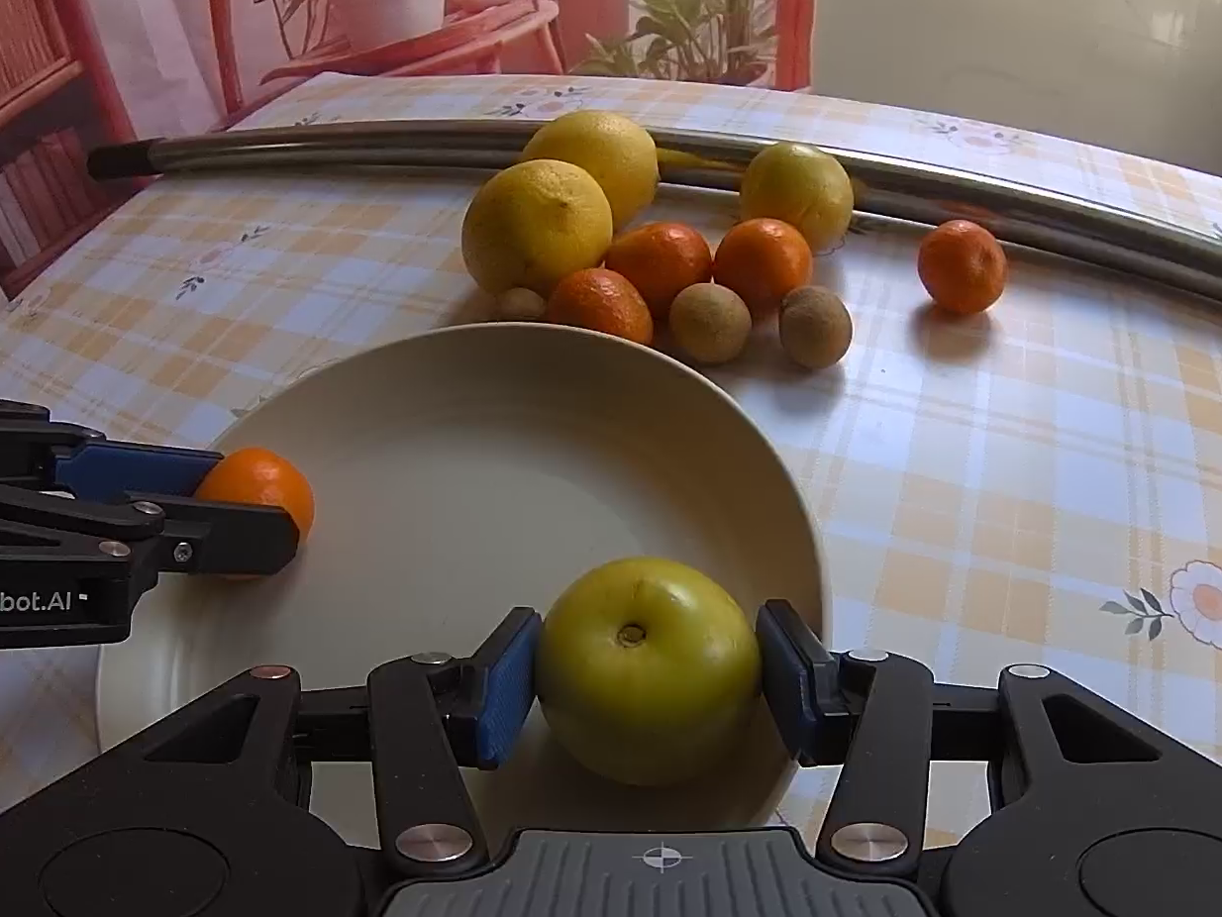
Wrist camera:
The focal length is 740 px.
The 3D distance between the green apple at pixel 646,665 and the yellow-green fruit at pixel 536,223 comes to 17.5 cm.
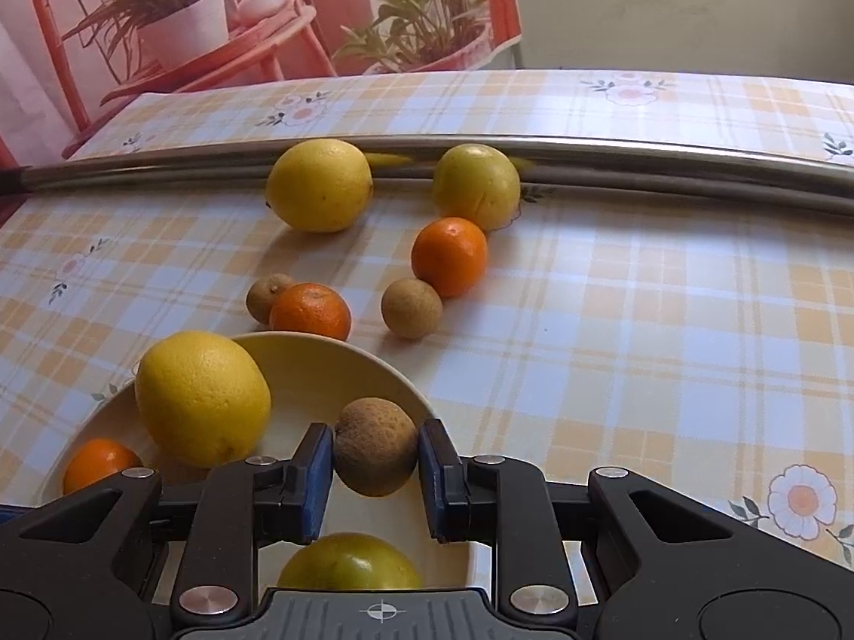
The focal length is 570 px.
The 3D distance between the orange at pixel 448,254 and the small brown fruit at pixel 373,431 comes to 13.5 cm.
